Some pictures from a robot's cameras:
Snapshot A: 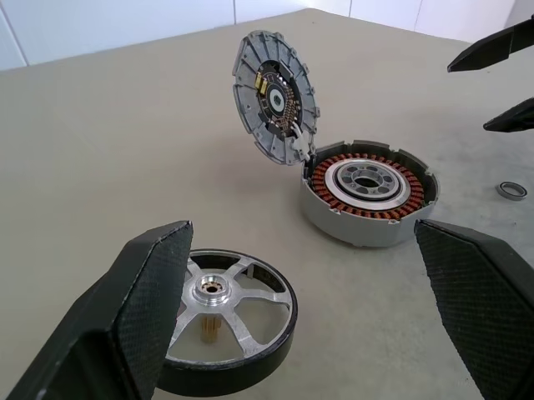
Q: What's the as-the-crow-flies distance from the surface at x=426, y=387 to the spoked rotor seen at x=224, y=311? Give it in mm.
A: About 98 mm
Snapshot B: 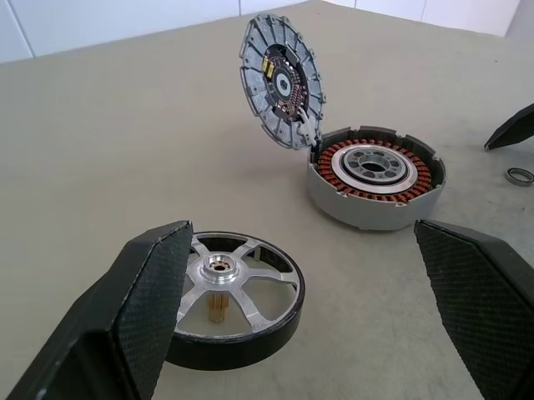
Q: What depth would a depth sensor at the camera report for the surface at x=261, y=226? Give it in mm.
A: About 215 mm
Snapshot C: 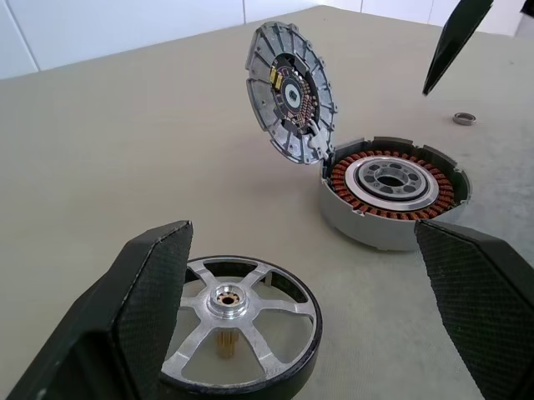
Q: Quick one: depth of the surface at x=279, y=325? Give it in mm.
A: About 160 mm
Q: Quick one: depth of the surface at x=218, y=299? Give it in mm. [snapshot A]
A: About 147 mm
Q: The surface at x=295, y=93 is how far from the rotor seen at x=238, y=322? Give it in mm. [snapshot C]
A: About 149 mm
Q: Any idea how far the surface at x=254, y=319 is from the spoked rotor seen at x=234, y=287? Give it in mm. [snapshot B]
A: About 19 mm
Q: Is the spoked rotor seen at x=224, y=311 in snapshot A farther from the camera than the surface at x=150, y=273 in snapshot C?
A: Yes
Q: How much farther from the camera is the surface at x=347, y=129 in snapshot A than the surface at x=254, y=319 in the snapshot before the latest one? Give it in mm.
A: 196 mm
